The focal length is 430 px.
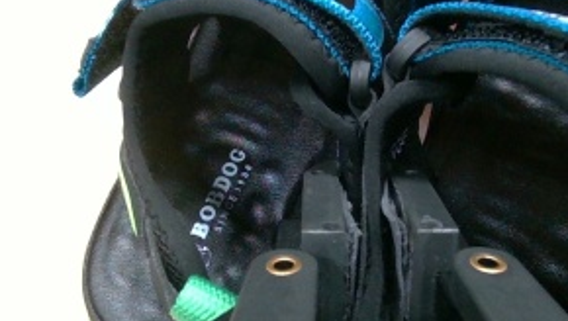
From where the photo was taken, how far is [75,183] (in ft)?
0.836

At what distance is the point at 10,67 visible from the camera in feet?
1.019

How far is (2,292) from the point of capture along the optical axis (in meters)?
0.230

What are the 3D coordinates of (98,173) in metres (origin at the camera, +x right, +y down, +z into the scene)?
(-0.105, 0.007, 0.255)

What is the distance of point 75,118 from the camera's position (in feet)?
0.912

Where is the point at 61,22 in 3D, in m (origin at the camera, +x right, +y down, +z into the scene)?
(-0.159, -0.100, 0.325)

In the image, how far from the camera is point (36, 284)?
22.9 centimetres

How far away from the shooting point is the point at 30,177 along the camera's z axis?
0.861 ft

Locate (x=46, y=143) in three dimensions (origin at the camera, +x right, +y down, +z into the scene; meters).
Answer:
(-0.143, -0.010, 0.272)

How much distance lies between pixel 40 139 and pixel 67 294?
103mm

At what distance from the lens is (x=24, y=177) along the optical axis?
263mm

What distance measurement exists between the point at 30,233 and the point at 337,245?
0.224 metres

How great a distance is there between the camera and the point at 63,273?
0.751 feet

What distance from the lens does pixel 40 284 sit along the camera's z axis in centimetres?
22.8
